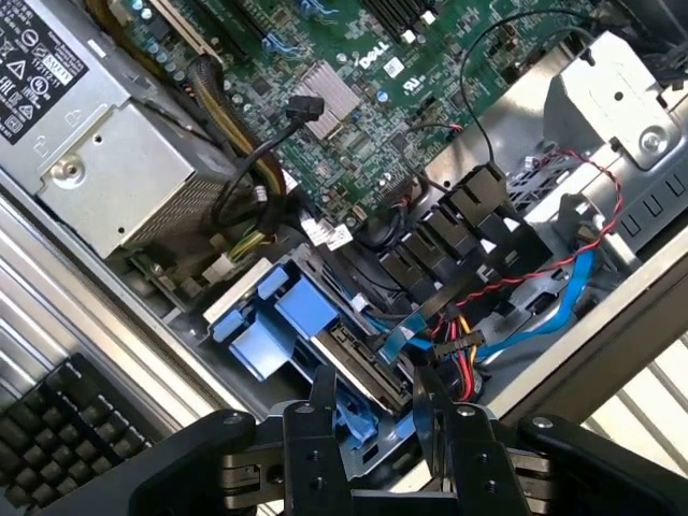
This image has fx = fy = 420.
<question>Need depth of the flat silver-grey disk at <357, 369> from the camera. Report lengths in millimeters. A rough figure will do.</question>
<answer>228 mm.</answer>
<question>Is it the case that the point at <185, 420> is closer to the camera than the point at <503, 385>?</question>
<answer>No.</answer>
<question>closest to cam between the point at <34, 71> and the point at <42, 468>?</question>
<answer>The point at <34, 71>.</answer>
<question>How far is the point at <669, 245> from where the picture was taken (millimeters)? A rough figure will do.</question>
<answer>209 mm.</answer>
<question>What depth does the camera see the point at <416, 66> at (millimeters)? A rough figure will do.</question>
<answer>340 mm.</answer>
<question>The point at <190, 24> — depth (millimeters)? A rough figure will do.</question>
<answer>323 mm.</answer>
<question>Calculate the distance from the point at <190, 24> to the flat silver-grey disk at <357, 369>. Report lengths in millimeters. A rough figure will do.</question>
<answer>288 mm.</answer>
